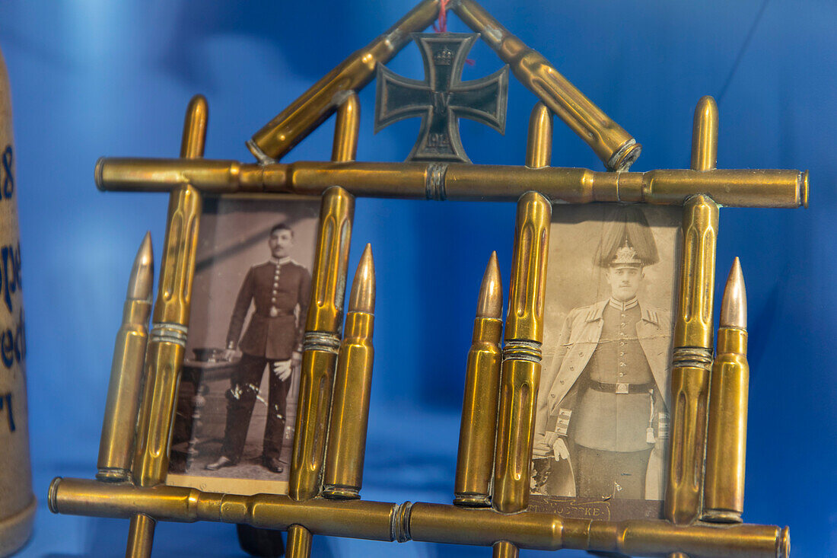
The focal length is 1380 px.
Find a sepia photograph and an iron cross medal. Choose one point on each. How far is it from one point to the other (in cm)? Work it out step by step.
Sepia photograph: pixel (607, 362), depth ≈ 42.4 cm
Iron cross medal: pixel (442, 97), depth ≈ 45.2 cm
Offset across the image ≈ 9.9 cm
Depth offset = 45.2 - 42.4 = 2.8 cm
Distance = √(offset across the image² + depth offset²) = √(9.9² + 2.8²) = 10.3 cm
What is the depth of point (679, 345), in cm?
41.0
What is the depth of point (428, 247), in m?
0.511
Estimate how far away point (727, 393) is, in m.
0.400
